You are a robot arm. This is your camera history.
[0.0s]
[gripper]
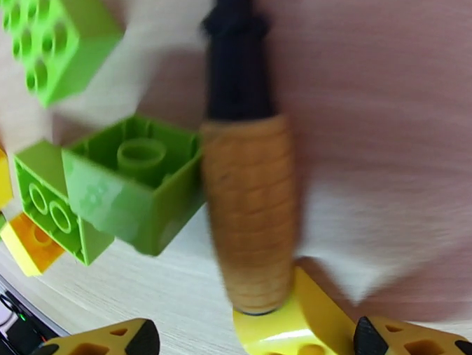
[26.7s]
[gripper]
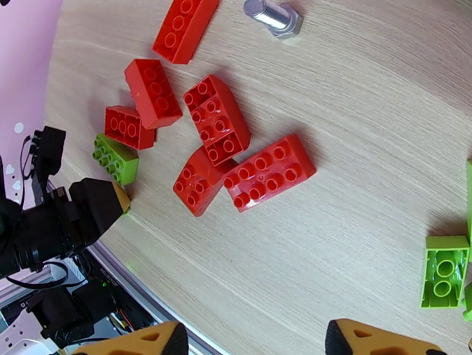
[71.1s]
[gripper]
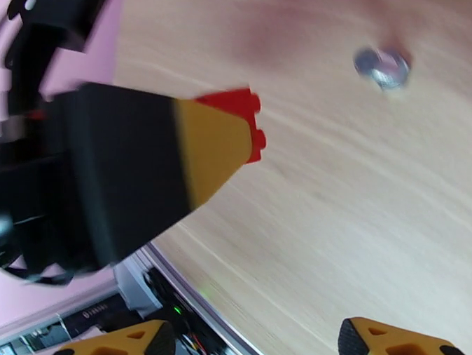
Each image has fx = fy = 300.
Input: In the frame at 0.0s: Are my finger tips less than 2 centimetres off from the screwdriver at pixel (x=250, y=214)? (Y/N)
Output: N
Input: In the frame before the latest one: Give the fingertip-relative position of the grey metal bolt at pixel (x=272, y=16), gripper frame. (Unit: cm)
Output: right: 1.0, up: 10.6, forward: 12.8
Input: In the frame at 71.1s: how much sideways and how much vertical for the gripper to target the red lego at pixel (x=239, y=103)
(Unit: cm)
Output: left: 1.0, up: 5.4
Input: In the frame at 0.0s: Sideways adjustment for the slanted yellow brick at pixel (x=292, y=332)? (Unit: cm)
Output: right: 1.0
